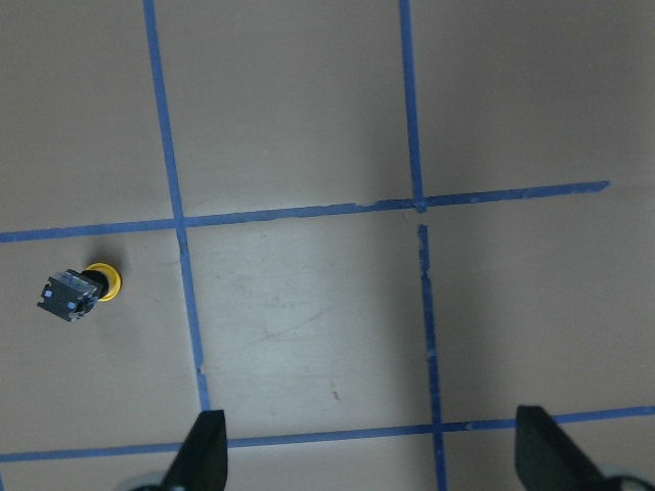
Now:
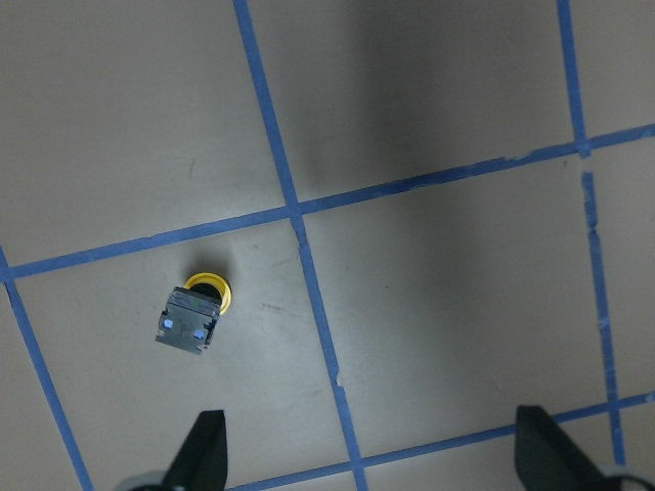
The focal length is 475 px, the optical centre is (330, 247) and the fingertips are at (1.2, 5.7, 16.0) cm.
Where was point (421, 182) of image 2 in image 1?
[284, 214]
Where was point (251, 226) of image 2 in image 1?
[143, 231]
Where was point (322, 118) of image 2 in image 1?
[210, 152]
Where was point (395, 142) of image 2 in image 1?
[266, 179]
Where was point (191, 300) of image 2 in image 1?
[74, 280]
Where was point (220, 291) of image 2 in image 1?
[110, 279]
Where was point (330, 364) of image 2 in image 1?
[195, 354]
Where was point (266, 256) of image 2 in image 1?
[153, 256]
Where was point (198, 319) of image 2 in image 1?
[73, 294]
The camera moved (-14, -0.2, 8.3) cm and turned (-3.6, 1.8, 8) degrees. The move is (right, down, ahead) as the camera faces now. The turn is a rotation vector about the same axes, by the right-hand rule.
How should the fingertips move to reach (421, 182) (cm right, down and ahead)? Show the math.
Match in image 1: (284, 214)
Lens distortion: small
Without the rotation = (284, 214) rotated by (3.6, -1.8, -8) degrees = (262, 192)
Shift in x = 262 - 421 = -159 px
Pixels from centre = 262 - 330 = -68 px
Depth = (focal length × move right - pixels from centre × move ahead) / shift = (475 × (-14) - (-68) × 8.3) / (-159) = (-6650 - (-564.4)) / (-159) = -6085.6 / (-159) = 38.3 cm
Right of the camera = (x - centre x) × depth / focal length = (421 - 330) × 38.3 / 475 = 7.3 cm
Down from the camera = (y - centre y) × depth / focal length = (182 - 247) × 38.3 / 475 = -5.2 cm
From the fingertips = (right, down, depth) - fingertips = (7.3, -5.2, 38.3) - (1.2, 5.7, 16.0) = (6.1, -10.9, 22.3) cm
Is that point where the fingertips would close? no
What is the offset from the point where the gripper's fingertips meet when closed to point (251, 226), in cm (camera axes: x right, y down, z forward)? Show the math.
Match in image 1: (143, 231)
Lens distortion: small
Without the rotation = (143, 231) rotated by (3.6, -1.8, -8) degrees = (123, 228)
Shift in x = 123 - 251 = -128 px
Pixels from centre = 123 - 330 = -207 px
Depth = (focal length × move right - pixels from centre × move ahead) / shift = (475 × (-14) - (-207) × 8.3) / (-128) = (-6650 - (-1718.1)) / (-128) = -4931.9 / (-128) = 38.5 cm
Right of the camera = (x - centre x) × depth / focal length = (251 - 330) × 38.5 / 475 = -6.4 cm
Down from the camera = (y - centre y) × depth / focal length = (226 - 247) × 38.5 / 475 = -1.7 cm
From the fingertips = (right, down, depth) - fingertips = (-6.4, -1.7, 38.5) - (1.2, 5.7, 16.0) = (-7.6, -7.4, 22.5) cm
Is that point where the fingertips would close? no
